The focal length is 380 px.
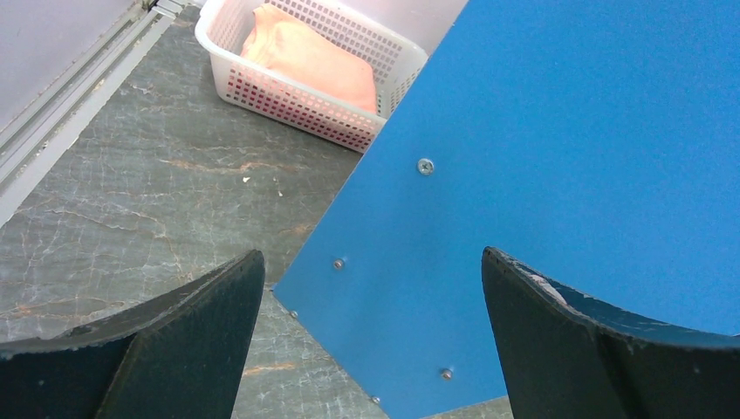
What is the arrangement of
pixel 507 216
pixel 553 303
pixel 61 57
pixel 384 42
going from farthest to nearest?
pixel 384 42
pixel 61 57
pixel 507 216
pixel 553 303

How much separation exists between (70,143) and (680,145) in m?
0.533

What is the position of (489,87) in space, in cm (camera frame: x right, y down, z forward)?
(5.6, -6.1, 18.5)

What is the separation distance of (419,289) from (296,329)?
0.192 m

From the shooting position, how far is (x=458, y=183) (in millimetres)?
221

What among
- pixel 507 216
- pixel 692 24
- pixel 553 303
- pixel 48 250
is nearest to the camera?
pixel 553 303

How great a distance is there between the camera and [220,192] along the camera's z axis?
1.520 ft

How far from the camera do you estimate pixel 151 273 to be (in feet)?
1.239

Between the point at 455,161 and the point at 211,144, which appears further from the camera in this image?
the point at 211,144

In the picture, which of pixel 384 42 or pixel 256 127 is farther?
pixel 384 42

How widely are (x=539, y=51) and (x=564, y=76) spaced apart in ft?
0.050

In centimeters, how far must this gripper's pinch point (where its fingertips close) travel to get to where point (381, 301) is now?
17.7

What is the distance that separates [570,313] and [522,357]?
31mm

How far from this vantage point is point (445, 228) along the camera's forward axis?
0.241 m

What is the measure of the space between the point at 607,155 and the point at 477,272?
0.106 metres

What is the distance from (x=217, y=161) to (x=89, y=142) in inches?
5.35

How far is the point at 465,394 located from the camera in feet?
1.022

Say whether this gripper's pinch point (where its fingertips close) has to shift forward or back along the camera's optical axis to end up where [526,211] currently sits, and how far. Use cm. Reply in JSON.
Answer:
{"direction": "forward", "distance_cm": 5.5}

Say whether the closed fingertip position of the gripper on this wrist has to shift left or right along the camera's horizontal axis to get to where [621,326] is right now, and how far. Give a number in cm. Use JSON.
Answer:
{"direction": "right", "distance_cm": 5.0}

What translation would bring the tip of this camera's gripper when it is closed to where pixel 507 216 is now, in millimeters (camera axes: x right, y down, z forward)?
(76, -15, 63)

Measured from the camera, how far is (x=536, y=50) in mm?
166

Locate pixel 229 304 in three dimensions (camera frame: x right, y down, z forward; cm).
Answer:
(-4.4, 2.8, 11.3)

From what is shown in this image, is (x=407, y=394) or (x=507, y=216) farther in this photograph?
(x=407, y=394)

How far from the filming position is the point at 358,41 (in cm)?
68.4

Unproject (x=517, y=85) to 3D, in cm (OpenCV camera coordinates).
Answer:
(6.7, -5.9, 17.7)

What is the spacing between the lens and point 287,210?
0.494 meters

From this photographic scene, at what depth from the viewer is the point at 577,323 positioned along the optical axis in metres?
0.078
